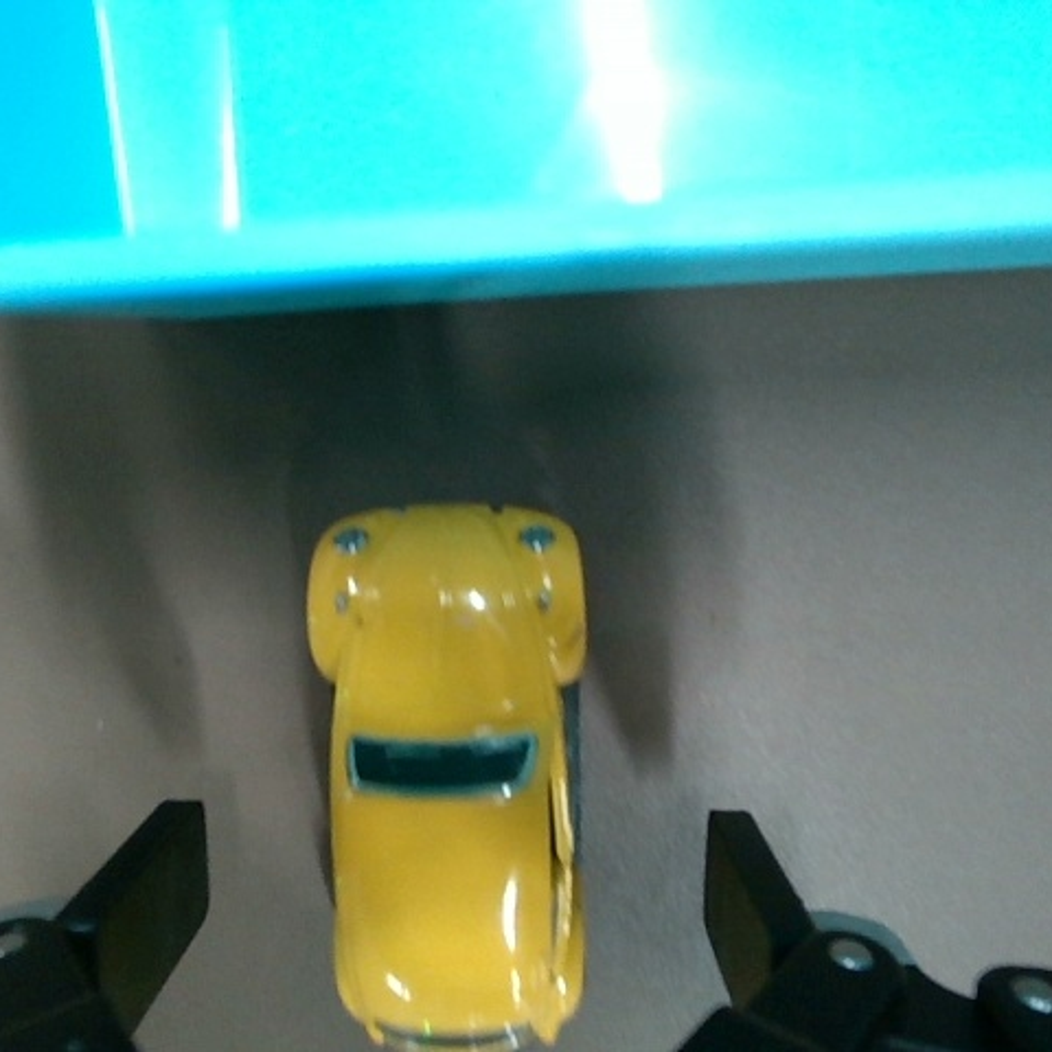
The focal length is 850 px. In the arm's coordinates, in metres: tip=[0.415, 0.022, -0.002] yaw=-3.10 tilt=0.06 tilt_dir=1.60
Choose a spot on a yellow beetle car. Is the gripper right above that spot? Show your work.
Yellow beetle car: pixel (448, 612)
Going straight down, the gripper lands at: (457, 856)
Offset right in the image ≈ 0.001 m
Offset up in the image ≈ 0.054 m
Image right, in the arm's axes = (cos(yaw), sin(yaw)) = (cos(-3.10), sin(-3.10)) = (-0.999, -0.042)
Image up, in the arm's axes = (-sin(yaw), cos(yaw)) = (0.042, -0.999)
Move = offset right * image right + offset up * image up = 0.001 * (-0.999, -0.042) + 0.054 * (0.042, -0.999) = (0.001, -0.054) m
Goal = tip + move = (0.415, 0.022) + (0.001, -0.054) = (0.416, -0.032) m
Length of the move = sqrt(0.001^2 + (-0.054)^2) = 0.054 m
Lined up (within 0.02 m)? 0.054 >= 0.02, so no
